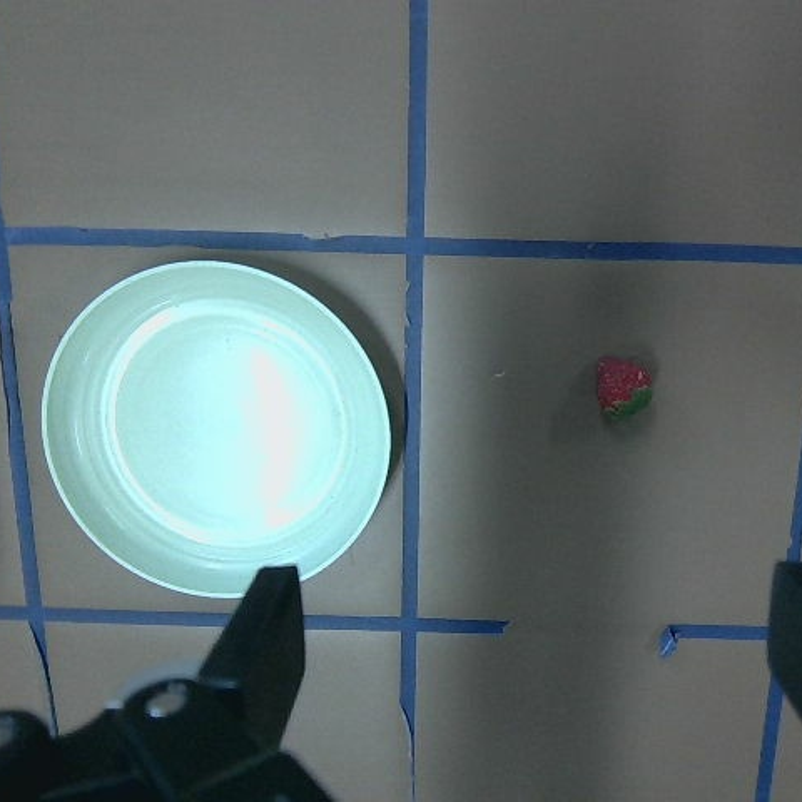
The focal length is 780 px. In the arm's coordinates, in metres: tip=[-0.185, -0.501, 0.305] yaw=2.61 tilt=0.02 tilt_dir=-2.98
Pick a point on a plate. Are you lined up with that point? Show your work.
Plate: at (218, 425)
Where the gripper would land: (501, 364)
Error right in the picture: about -0.168 m
Error up in the picture: about -0.034 m
Picture right, in the arm's axes = (cos(yaw), sin(yaw)) = (cos(2.61), sin(2.61)) = (-0.862, 0.507)
Picture up, in the arm's axes = (-sin(yaw), cos(yaw)) = (-0.507, -0.862)
Move = error right * picture right + error up * picture up = -0.168 * (-0.862, 0.507) + (-0.034) * (-0.507, -0.862) = (0.162, -0.056) m
Goal = tip + move = (-0.185, -0.501) + (0.162, -0.056) = (-0.023, -0.557) m
Distance to move = sqrt(0.162^2 + (-0.056)^2) = 0.171 m
Lined up (within 0.02 m)? 0.171 >= 0.02, so no
